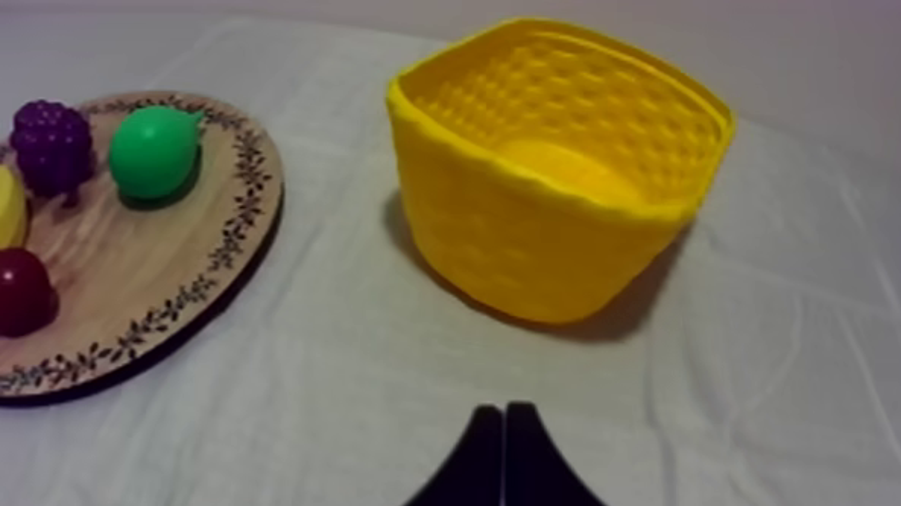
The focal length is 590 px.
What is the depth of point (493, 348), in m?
0.330
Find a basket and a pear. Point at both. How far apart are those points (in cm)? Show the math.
Basket: pixel (517, 228), depth: about 29.0 cm
Pear: pixel (154, 151), depth: about 31.5 cm
Offset across the image: about 24.0 cm
Depth offset = 31.5 - 29.0 = 2.5 cm
Total distance = sqrt(offset across the image^2 + depth offset^2) = sqrt(24.0^2 + 2.5^2) = 24.1 cm
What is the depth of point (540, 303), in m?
0.329
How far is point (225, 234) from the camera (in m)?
0.326
